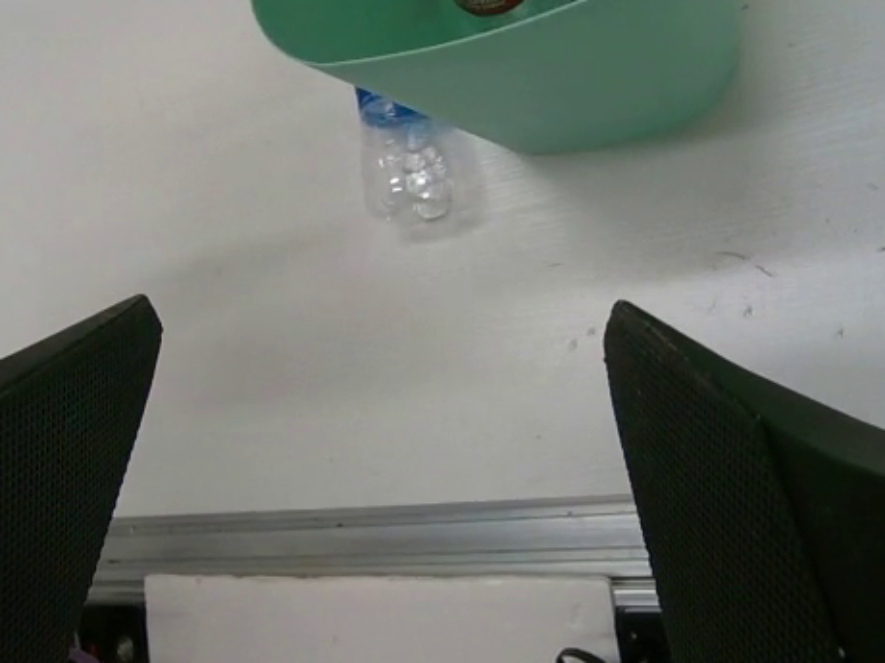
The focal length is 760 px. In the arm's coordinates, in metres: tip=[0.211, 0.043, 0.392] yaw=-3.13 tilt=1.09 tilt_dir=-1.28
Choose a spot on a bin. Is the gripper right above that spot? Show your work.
Bin: at (630, 62)
Where the gripper would land: (673, 328)
Error right in the picture ≈ 0.010 m (measured parallel to the ground, though from here the point appears left of the landing spot)
Error up in the picture ≈ 0.120 m
Picture right, in the arm's axes = (cos(yaw), sin(yaw)) = (cos(-3.13), sin(-3.13)) = (-1.000, -0.012)
Picture up, in the arm's axes = (-sin(yaw), cos(yaw)) = (0.012, -1.000)
Move = error right × picture right + error up × picture up = 0.010 × (-1.000, -0.012) + 0.120 × (0.012, -1.000) = (-0.009, -0.120) m
New position = tip + move = (0.211, 0.043) + (-0.009, -0.120) = (0.202, -0.077) m
Distance to move = √((-0.009)² + (-0.120)²) = 0.120 m
Lined up (within 0.02 m)? 0.120 ≥ 0.02, so no
